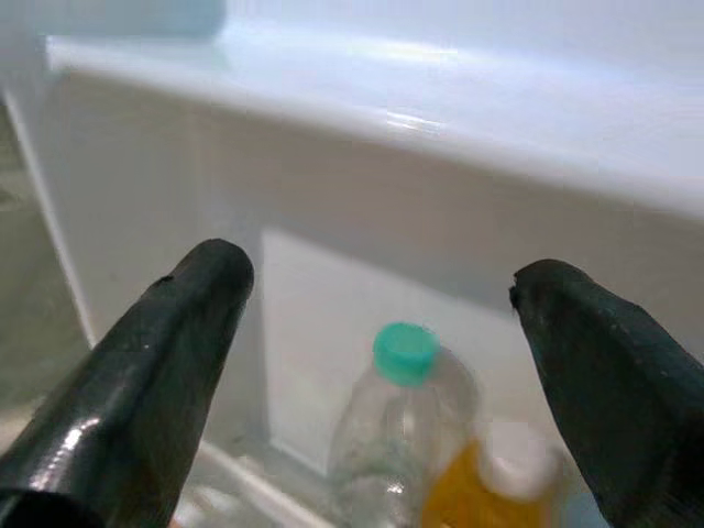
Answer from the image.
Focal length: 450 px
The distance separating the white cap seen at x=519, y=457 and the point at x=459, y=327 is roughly 2.3 in.
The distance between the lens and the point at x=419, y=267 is 7.9 in.
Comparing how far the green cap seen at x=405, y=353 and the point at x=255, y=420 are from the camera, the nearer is the green cap seen at x=405, y=353.
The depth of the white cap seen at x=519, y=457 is 6.7 in.
